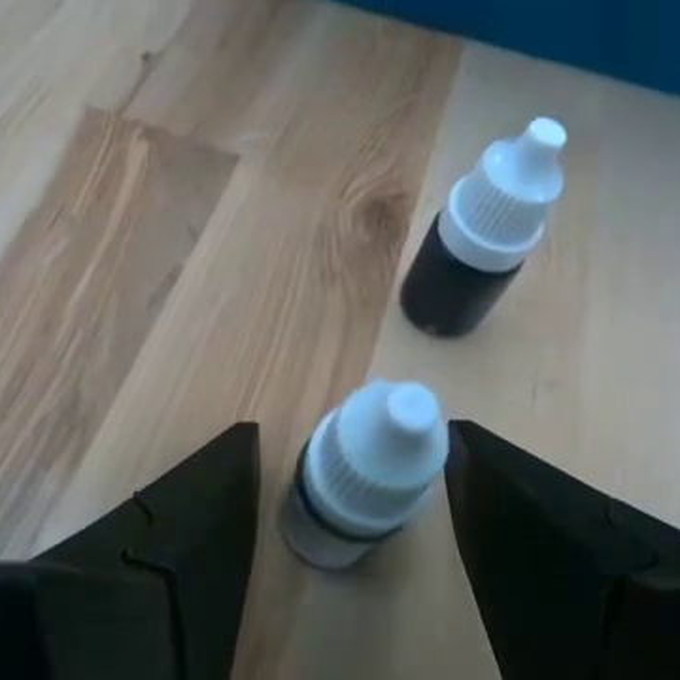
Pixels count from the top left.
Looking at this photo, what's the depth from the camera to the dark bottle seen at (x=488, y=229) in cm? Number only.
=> 10.7
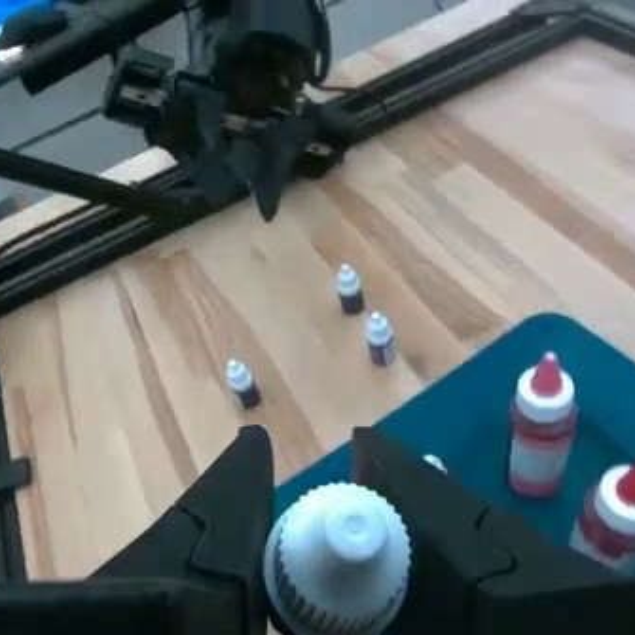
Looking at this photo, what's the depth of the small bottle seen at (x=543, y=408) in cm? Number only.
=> 31.5
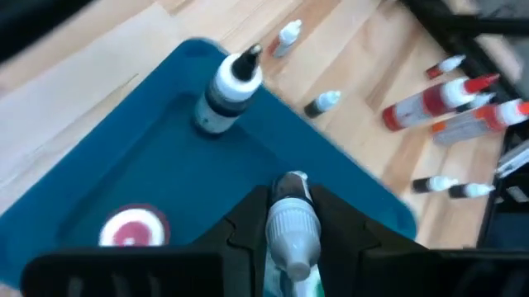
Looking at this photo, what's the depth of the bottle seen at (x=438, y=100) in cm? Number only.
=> 28.8
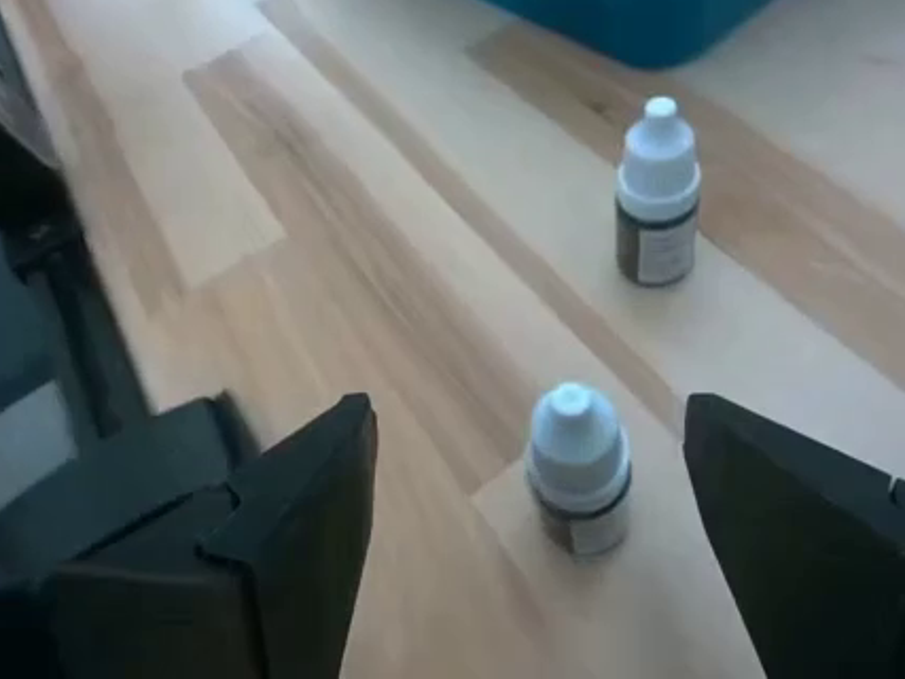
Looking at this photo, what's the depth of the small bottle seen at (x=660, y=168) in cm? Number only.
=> 14.5
